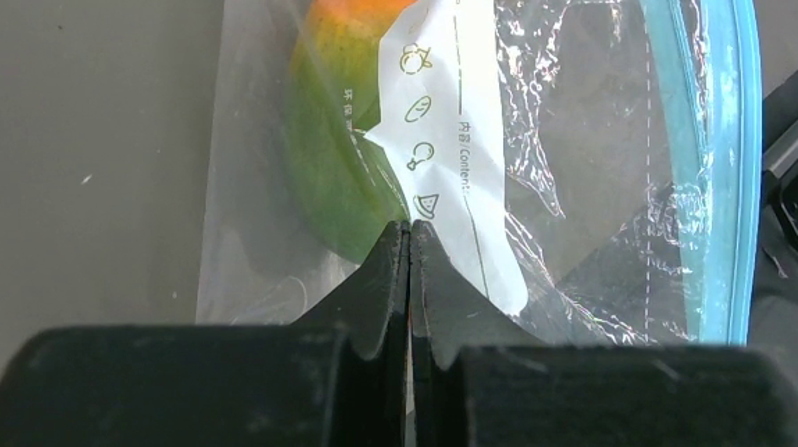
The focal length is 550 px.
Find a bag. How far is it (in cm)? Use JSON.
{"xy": [530, 81], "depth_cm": 16.4}
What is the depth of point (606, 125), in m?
0.167
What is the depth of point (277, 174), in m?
0.222
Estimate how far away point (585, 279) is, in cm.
16.4
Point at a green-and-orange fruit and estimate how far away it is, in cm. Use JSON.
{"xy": [348, 192], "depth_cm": 18.0}
